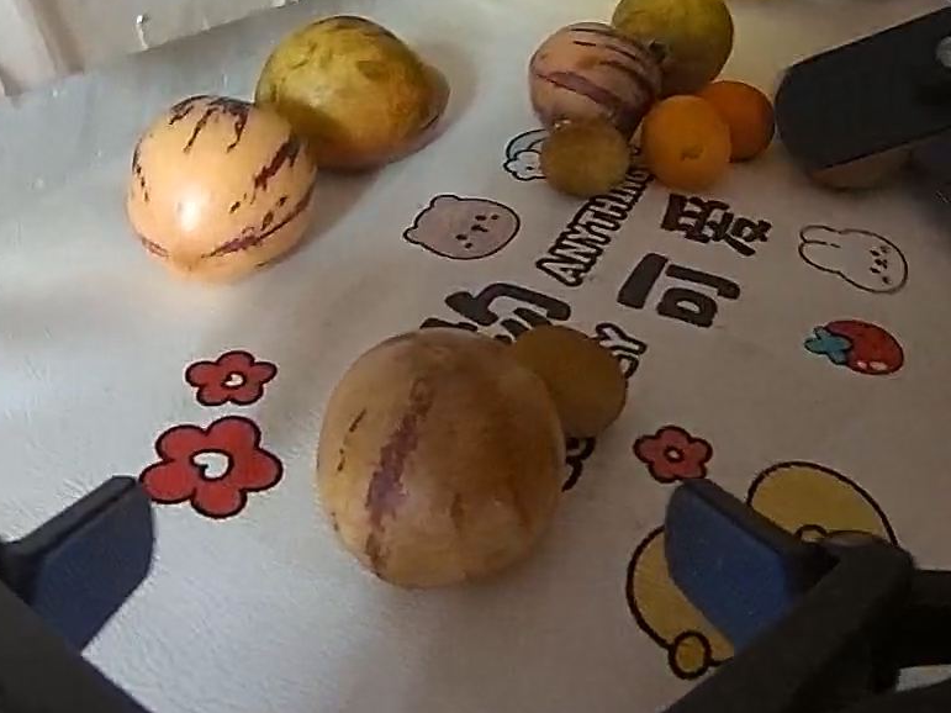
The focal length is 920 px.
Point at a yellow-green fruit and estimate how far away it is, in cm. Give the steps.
Location: (352, 89)
Edge pixels: (295, 31), (409, 152)
Apparent size = √((409 − 295)² + (152 − 31)²) = 166 px
Real size ≈ 5.5 cm
Distance = focal length × real size / apparent size = 920 × 5.5 / 166 = 30.5 cm
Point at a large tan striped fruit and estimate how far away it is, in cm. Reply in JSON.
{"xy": [434, 463], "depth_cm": 15.5}
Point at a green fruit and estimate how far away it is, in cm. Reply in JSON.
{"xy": [671, 25], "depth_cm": 35.3}
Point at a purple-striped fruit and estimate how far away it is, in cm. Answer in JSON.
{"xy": [592, 75], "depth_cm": 30.5}
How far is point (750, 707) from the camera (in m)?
0.062
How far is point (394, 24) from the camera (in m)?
0.446
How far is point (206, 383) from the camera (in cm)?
22.0
